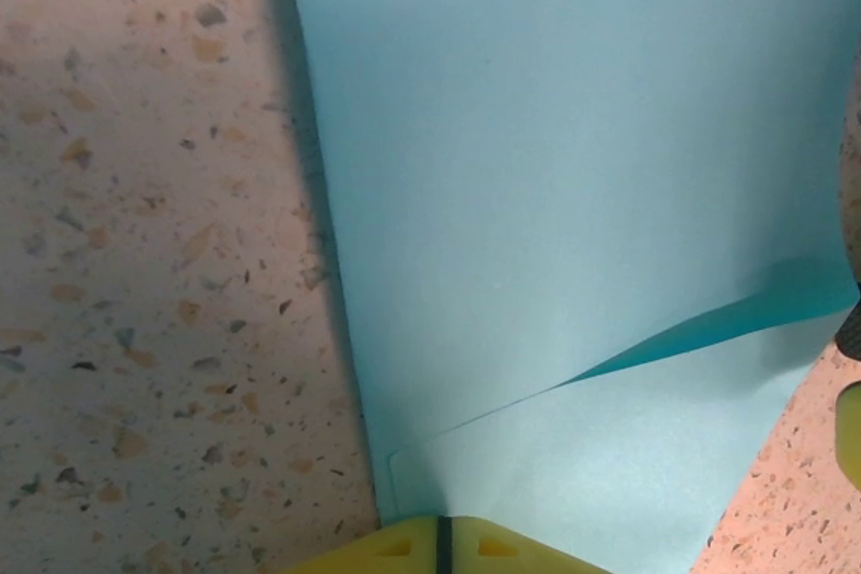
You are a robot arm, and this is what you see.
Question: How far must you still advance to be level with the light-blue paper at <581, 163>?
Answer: About 2.4 centimetres.

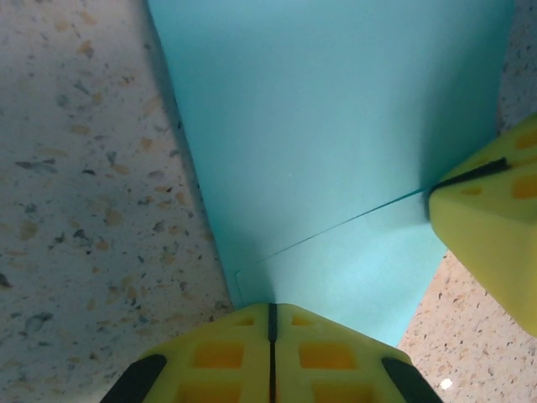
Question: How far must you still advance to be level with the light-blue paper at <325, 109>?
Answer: About 1.7 centimetres.

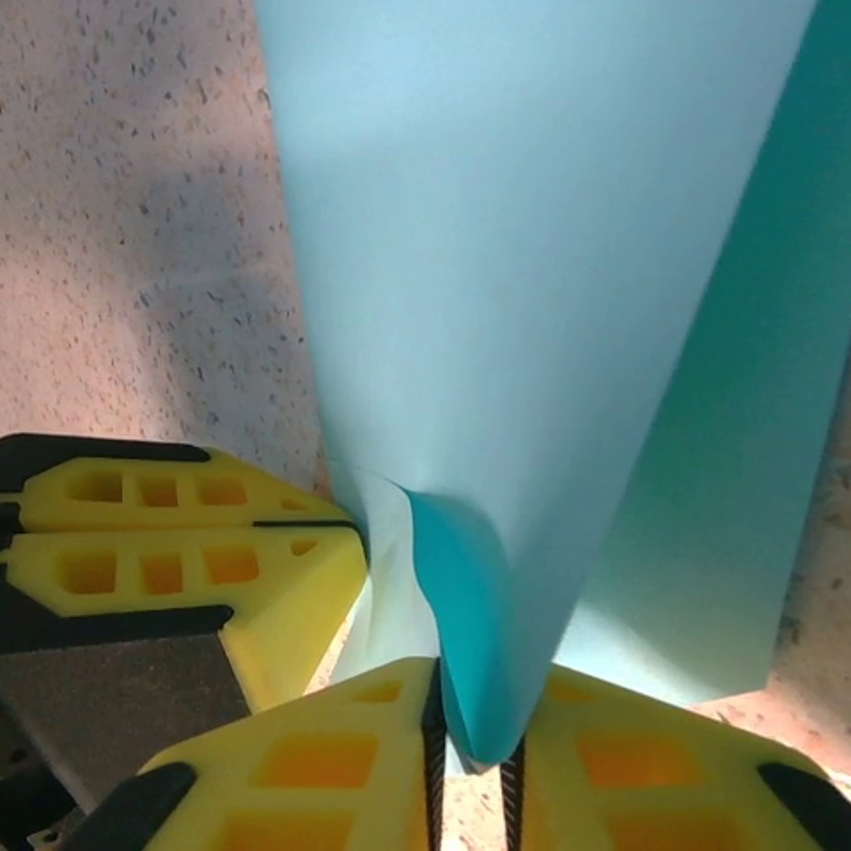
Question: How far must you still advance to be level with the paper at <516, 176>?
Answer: About 3.0 centimetres.

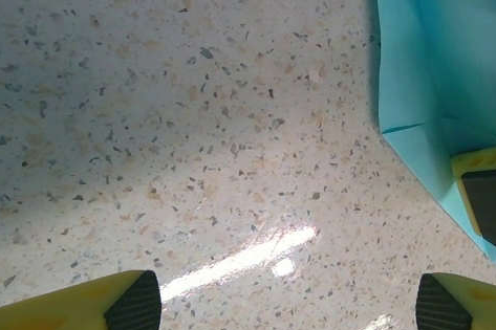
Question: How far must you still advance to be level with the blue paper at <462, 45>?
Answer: About 12.1 centimetres.

